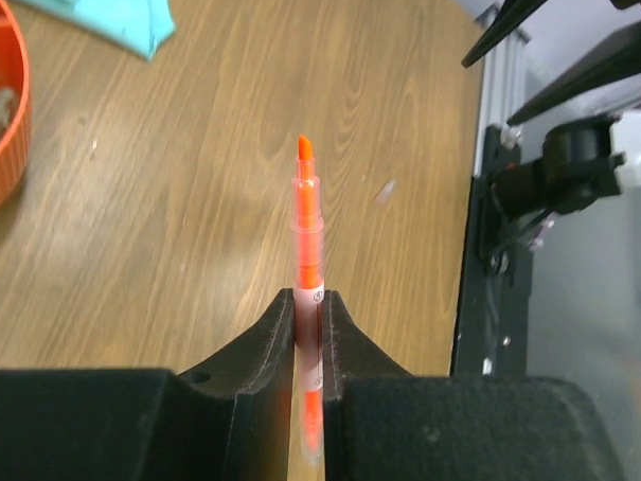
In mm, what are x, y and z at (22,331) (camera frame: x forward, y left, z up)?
(246, 177, -54)

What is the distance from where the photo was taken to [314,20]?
42.5 centimetres

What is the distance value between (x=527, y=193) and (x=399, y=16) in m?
0.263

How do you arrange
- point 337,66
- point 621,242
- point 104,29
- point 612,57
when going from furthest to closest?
1. point 621,242
2. point 337,66
3. point 104,29
4. point 612,57

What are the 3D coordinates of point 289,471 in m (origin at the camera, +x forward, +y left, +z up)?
(0.315, 0.024, -0.179)

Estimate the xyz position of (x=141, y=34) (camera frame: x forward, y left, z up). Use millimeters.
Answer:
(311, 133, 153)

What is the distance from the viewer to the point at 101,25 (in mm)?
297

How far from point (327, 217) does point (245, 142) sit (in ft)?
0.324

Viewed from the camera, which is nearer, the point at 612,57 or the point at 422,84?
the point at 612,57

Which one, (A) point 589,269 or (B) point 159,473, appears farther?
(A) point 589,269

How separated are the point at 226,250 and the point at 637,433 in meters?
0.700

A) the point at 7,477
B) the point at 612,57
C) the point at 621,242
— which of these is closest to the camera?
the point at 7,477

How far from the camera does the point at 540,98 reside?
0.728ft

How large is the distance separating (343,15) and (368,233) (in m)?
0.242

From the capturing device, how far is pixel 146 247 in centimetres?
29.3

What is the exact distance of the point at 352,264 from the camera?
38.9 centimetres

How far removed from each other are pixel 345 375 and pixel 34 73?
311 millimetres

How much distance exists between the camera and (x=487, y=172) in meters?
0.528

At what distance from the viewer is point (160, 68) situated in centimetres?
32.6

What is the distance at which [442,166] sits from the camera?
19.32 inches

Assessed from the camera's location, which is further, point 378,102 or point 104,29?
point 378,102

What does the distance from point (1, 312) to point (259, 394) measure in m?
0.250

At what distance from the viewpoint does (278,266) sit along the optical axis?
1.136 feet
